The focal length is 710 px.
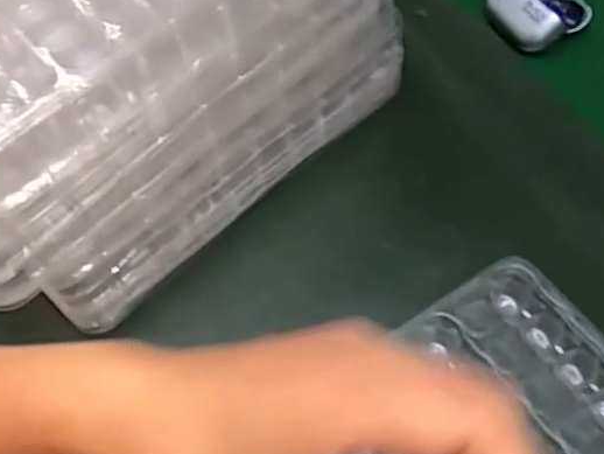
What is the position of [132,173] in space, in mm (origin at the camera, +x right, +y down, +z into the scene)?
(-82, -26, 344)

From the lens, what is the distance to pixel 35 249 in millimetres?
330

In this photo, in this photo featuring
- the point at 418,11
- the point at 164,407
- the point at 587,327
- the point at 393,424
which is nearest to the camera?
the point at 393,424

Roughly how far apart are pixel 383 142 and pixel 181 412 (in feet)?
0.942

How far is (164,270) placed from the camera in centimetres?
41.6

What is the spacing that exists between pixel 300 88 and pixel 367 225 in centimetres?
9.7

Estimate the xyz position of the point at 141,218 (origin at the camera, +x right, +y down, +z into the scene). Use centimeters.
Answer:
(-8.4, -0.4, 37.3)

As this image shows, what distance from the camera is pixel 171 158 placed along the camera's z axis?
14.11 inches

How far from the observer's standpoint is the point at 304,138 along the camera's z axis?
432 millimetres

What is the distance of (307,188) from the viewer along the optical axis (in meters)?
0.455

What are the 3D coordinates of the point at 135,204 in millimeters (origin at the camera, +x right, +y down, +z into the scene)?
(-84, -11, 361)

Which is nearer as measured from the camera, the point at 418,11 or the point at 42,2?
the point at 42,2

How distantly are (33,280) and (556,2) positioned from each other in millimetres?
370

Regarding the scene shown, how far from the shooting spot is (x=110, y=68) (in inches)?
12.32

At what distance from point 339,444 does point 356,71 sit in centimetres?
27.2

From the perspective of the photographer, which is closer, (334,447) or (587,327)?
(334,447)

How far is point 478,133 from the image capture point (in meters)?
0.460

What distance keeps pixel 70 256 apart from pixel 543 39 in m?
0.332

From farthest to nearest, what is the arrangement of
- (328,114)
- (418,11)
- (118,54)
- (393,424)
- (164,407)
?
1. (418,11)
2. (328,114)
3. (118,54)
4. (164,407)
5. (393,424)

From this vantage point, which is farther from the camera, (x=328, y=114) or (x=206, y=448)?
(x=328, y=114)

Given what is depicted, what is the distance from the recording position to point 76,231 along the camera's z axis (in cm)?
34.3

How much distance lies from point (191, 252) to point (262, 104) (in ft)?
0.330

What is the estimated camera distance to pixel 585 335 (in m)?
0.362
